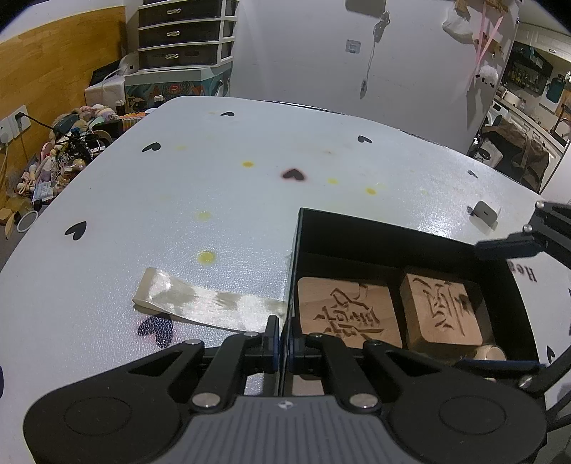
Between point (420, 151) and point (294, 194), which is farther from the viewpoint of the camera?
point (420, 151)

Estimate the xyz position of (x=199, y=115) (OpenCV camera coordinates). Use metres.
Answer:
(-0.154, -0.265, 0.418)

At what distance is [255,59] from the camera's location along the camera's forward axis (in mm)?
856

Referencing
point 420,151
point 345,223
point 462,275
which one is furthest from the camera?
point 420,151

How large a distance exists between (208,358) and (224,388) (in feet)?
0.090

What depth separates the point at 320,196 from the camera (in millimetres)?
301

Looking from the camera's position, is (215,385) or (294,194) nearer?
(215,385)

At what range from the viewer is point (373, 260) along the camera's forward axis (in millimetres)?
209

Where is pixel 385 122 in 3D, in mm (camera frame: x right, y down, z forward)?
(442, -596, 980)

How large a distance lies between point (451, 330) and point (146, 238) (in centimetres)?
27.2

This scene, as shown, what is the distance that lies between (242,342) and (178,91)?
92.1 cm

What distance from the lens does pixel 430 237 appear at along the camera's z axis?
18.3cm

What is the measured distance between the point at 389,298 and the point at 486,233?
26.0 centimetres

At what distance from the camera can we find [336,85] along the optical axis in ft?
2.961

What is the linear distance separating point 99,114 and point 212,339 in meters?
0.935

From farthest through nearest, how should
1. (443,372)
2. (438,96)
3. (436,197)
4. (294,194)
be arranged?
(438,96) → (436,197) → (294,194) → (443,372)

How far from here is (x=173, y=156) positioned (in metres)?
0.325

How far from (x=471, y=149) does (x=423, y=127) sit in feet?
0.917

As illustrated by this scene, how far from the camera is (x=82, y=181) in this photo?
0.276m

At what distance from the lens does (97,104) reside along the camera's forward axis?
0.671m

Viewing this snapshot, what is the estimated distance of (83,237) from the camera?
0.717 feet

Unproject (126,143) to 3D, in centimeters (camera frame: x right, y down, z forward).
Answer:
(-25.3, -18.9, 34.5)

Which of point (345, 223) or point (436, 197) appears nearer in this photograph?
point (345, 223)
